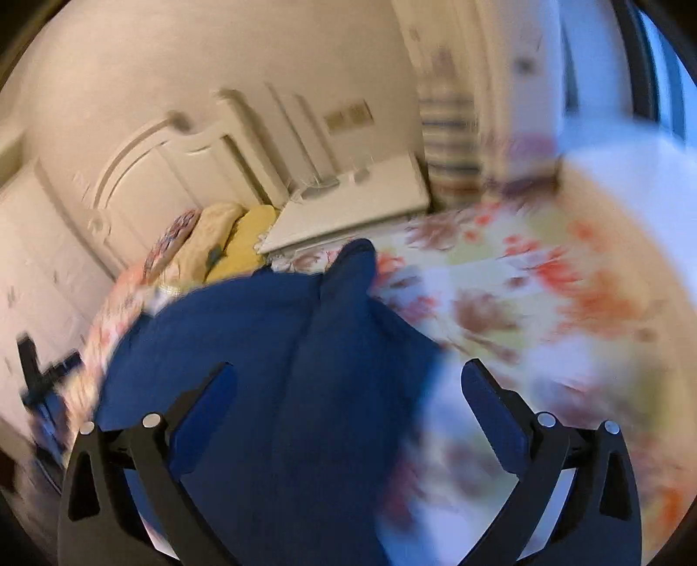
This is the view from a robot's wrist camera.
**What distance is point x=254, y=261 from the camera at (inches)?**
32.7 inches

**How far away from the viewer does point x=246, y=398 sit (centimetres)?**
19.8 centimetres

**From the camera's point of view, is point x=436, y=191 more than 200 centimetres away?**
no

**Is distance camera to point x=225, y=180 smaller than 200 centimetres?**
yes

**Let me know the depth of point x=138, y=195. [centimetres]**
106.5 centimetres

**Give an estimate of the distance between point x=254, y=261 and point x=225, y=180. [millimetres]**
495 millimetres

